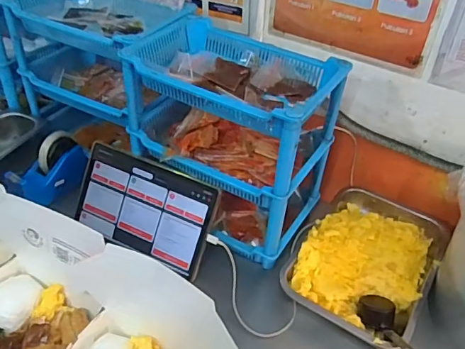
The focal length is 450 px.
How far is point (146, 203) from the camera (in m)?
0.76
